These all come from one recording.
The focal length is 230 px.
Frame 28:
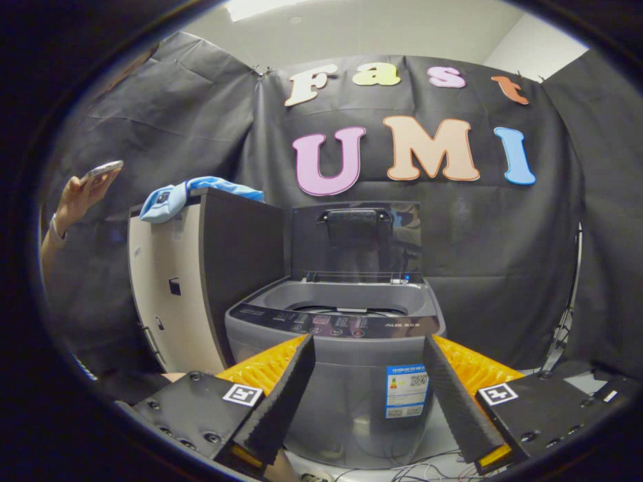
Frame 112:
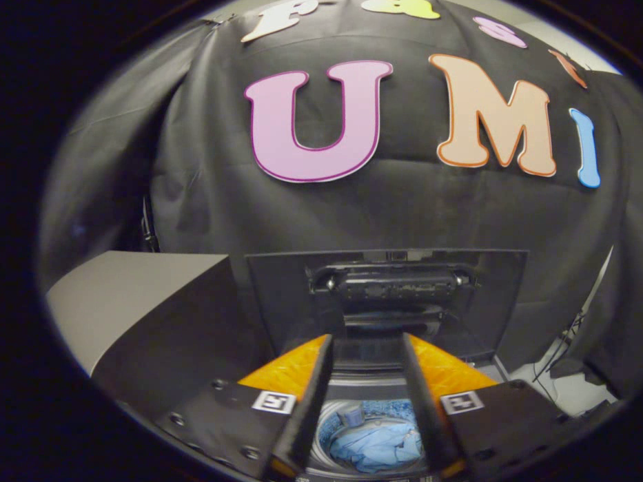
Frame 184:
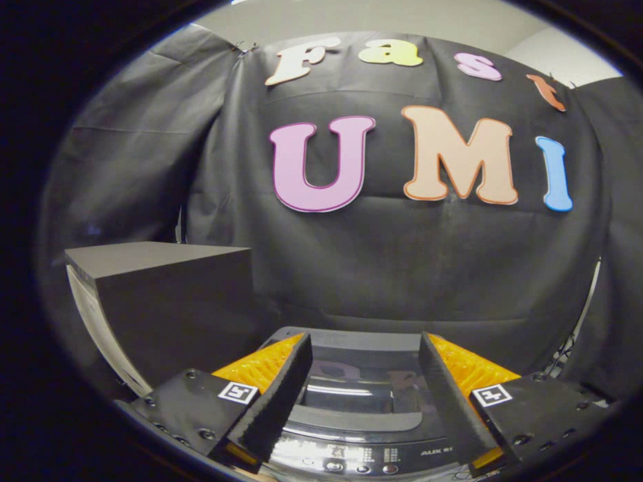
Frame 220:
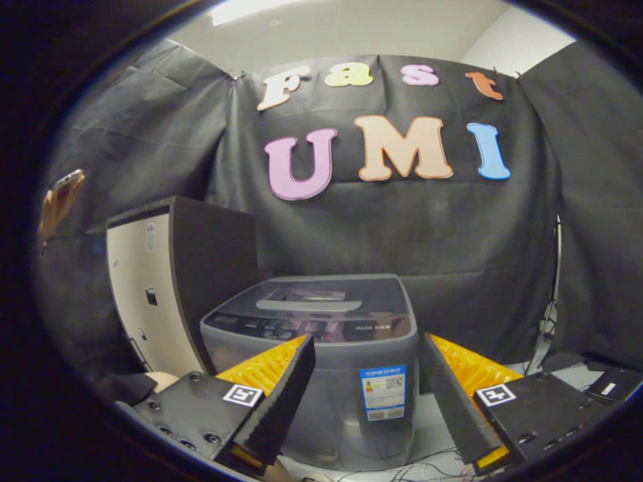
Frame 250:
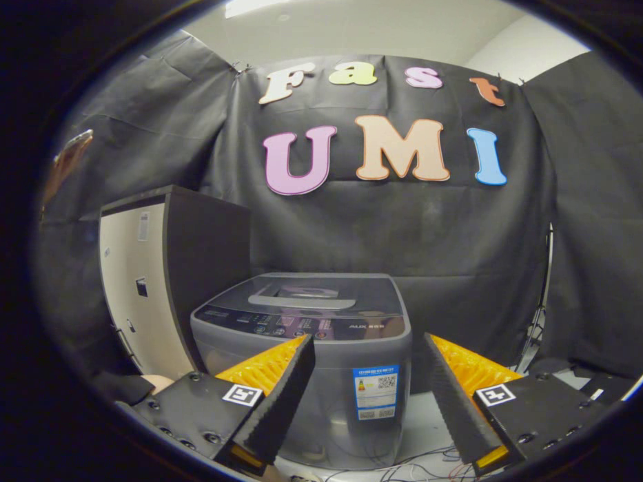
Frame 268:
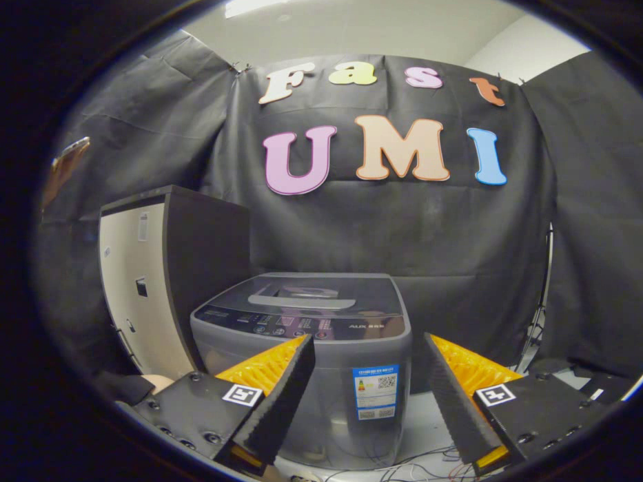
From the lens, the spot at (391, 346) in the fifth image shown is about 25.2 cm away.
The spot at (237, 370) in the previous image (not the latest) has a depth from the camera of 9.6 cm.
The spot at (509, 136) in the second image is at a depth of 28.3 cm.
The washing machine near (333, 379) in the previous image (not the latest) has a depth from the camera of 25.4 cm.
